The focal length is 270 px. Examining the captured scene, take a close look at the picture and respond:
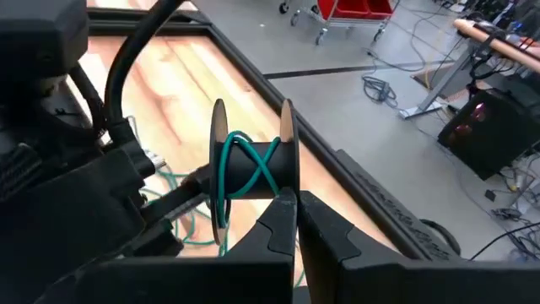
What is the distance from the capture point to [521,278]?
1.41 inches

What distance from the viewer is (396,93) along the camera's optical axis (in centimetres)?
260.4

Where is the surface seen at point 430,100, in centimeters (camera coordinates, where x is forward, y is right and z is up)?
(240.4, 141.2, 46.4)

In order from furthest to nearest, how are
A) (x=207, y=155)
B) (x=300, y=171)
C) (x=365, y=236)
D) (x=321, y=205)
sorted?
(x=300, y=171) > (x=207, y=155) > (x=321, y=205) > (x=365, y=236)

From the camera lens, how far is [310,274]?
3.24 inches

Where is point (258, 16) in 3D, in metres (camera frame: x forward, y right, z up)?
(2.939, -0.140, 1.480)

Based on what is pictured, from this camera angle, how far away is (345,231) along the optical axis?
6.9cm

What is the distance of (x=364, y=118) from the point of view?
2.10 meters

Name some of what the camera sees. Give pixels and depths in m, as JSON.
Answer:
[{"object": "black spool", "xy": [252, 165], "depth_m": 0.123}]

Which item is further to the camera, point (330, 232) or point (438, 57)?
point (438, 57)

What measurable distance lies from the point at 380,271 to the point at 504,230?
2.19 meters

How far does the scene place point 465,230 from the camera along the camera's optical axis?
61.67 inches

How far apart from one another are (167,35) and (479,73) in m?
2.39

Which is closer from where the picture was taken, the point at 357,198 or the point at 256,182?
the point at 256,182

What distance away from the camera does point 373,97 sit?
7.841 ft

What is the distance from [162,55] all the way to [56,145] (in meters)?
0.44

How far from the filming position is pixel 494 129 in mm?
1889

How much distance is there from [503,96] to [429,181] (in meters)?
0.80
